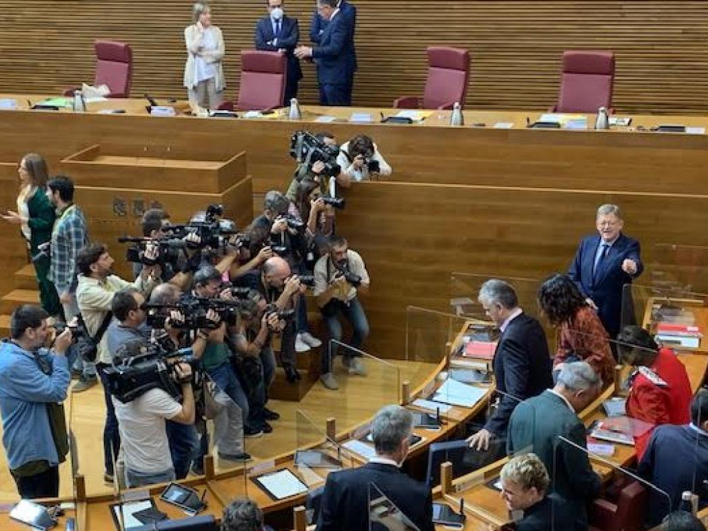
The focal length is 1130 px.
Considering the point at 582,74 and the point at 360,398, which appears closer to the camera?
the point at 360,398

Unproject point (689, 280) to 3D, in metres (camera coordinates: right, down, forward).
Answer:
(2.15, 0.10, 7.26)

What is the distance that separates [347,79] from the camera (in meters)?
10.3

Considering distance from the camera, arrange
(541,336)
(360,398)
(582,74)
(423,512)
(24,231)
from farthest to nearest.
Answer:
(582,74), (24,231), (360,398), (541,336), (423,512)

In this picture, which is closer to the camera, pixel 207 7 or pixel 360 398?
pixel 360 398

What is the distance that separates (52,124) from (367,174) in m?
2.65

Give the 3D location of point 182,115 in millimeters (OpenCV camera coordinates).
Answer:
(-1339, -1170, 8763)

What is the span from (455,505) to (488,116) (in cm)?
476

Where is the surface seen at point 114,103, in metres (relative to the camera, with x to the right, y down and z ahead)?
(-2.03, -1.38, 9.54)

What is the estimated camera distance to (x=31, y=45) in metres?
12.0

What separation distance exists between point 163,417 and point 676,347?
3.16 meters

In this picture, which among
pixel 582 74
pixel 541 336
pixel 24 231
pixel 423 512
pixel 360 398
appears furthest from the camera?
pixel 582 74

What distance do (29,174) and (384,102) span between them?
14.8ft

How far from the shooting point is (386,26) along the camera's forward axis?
35.8 feet

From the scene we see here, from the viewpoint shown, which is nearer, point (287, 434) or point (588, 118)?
point (287, 434)

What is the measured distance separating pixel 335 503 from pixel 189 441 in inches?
56.8

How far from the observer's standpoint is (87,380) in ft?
24.4

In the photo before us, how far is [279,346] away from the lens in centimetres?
735

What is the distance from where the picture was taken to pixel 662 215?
743cm

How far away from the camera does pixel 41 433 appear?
16.8 feet

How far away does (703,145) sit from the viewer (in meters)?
7.77

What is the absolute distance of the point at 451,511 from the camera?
15.1 feet

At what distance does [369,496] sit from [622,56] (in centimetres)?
745
